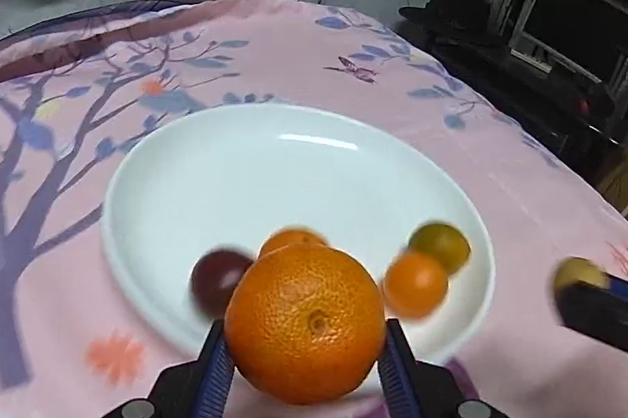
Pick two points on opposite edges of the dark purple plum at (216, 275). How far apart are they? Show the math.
Physical size ≈ 3.5 cm
Edge pixels: (199, 309), (231, 248)
Apparent size = sqrt((231 - 199)^2 + (309 - 248)^2) = 69 px
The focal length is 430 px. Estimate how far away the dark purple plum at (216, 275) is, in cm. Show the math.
Depth = focal length * physical size / apparent size = 430 * 3.5 / 69 = 21.8 cm
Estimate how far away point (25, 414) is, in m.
0.16
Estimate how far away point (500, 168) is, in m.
0.41
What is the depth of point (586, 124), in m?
0.86
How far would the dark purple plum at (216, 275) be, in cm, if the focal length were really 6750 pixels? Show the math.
Depth = focal length * physical size / apparent size = 6750 * 3.5 / 69 = 342.4 cm
